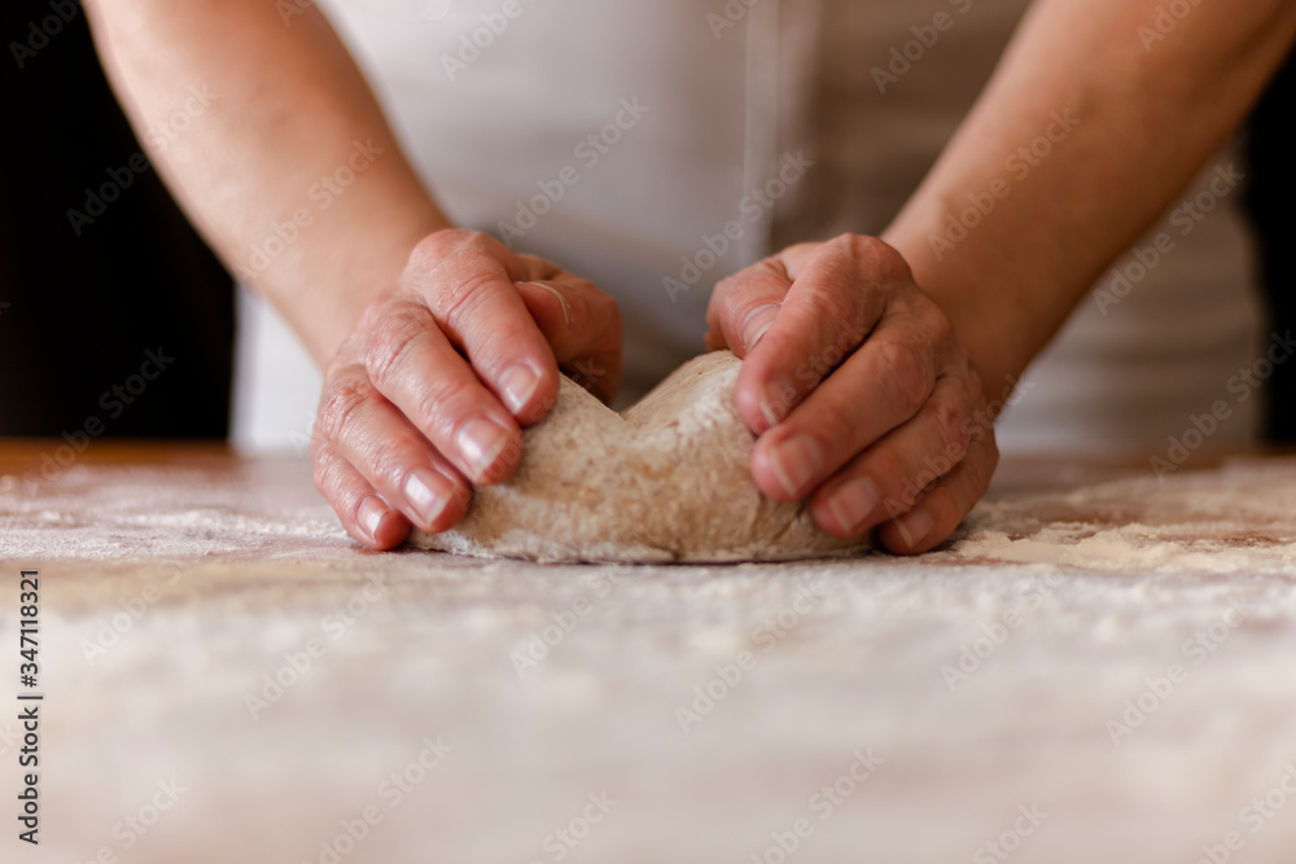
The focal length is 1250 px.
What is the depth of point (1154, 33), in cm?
48.0
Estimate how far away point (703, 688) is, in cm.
26.9
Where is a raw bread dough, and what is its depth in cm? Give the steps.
Position in the image: (639, 483)
Opposite edges: (410, 538), (865, 542)
Apparent span = sqrt((865 - 410)^2 + (542 - 538)^2) = 455 px
Actual span ≈ 13.5 cm
Distance from the camera = focal length * actual span / apparent span = 1250 * 13.5 / 455 = 37.1 cm
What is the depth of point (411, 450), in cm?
37.7
